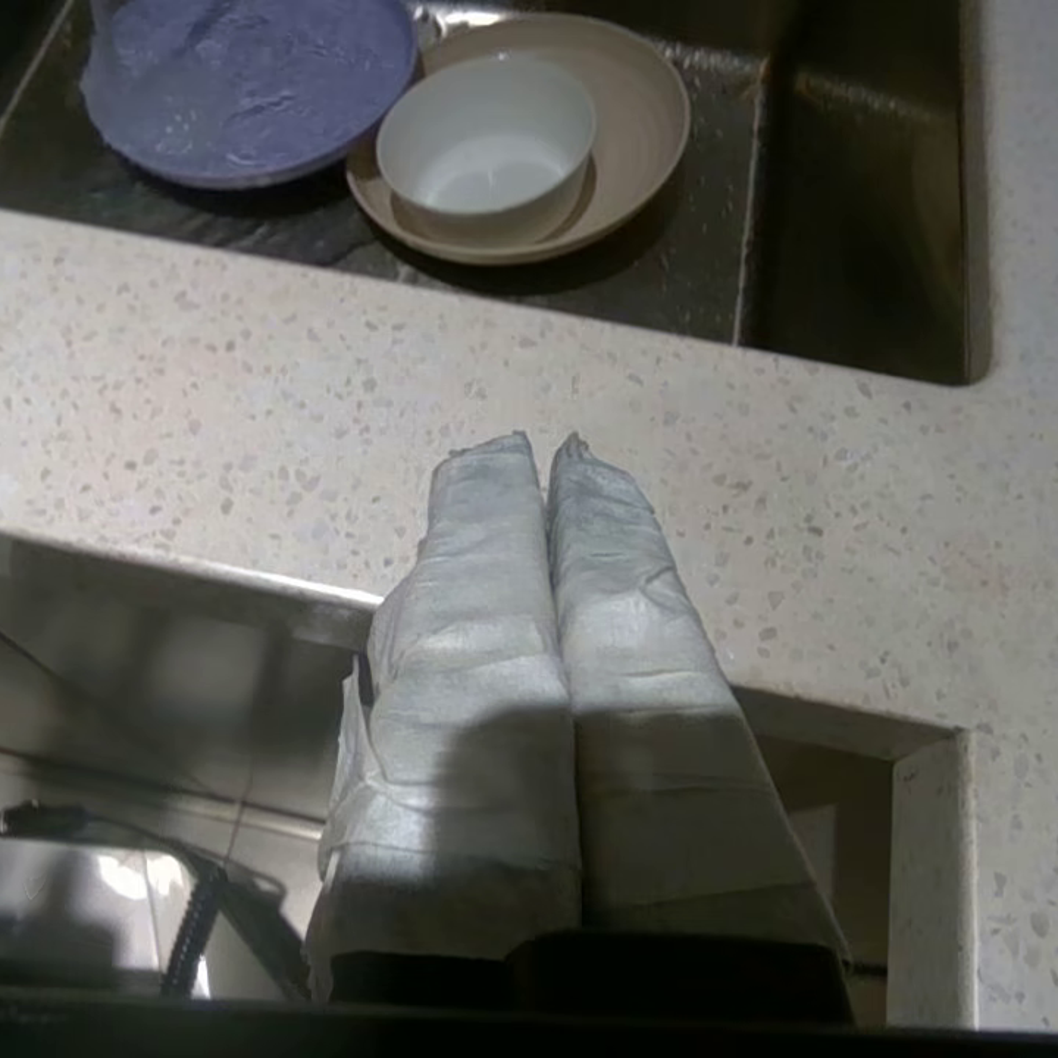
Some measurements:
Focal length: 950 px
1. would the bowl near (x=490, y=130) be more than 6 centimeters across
yes
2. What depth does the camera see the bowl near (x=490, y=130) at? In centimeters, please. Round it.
56 centimeters
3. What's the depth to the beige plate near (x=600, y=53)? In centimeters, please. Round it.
56 centimeters
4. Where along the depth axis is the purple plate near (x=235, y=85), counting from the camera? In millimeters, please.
560 millimeters
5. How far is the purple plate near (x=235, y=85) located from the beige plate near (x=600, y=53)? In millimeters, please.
216 millimeters
